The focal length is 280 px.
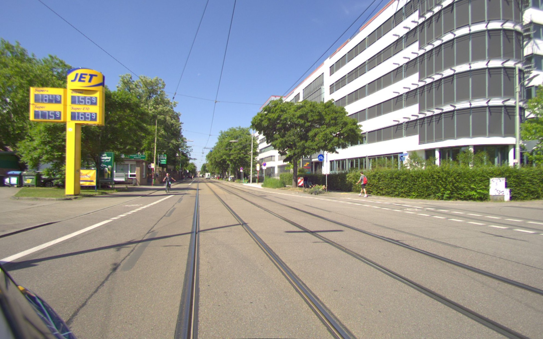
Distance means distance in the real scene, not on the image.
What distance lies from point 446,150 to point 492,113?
4699mm

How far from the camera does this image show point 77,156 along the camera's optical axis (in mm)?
18111

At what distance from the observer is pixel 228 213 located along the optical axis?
37.6 ft

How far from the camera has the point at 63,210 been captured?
1280 cm

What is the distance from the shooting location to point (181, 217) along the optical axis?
10.5m

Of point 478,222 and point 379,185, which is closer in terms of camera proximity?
point 478,222

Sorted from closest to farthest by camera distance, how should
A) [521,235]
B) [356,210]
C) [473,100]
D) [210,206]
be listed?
[521,235], [356,210], [210,206], [473,100]

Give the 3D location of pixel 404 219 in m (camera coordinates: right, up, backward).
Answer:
(4.90, -1.78, -10.08)

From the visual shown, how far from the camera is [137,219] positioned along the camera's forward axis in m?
10.0

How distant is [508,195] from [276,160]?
63800 mm

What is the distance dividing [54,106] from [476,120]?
3115 cm

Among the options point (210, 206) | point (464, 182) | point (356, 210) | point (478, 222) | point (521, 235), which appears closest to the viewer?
point (521, 235)

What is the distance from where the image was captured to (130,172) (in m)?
38.2

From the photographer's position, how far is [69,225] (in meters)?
9.11

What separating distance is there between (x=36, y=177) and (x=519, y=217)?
1327 inches

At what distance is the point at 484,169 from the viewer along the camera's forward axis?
55.1 ft

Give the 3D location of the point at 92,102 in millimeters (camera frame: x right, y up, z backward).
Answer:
(-11169, 4115, -18049)

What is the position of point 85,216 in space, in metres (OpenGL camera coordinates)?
(-7.21, -1.85, -11.21)

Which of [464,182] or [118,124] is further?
[118,124]

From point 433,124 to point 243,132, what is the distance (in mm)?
47549

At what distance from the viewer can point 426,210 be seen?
12578 mm

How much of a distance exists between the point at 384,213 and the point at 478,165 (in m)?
13.0
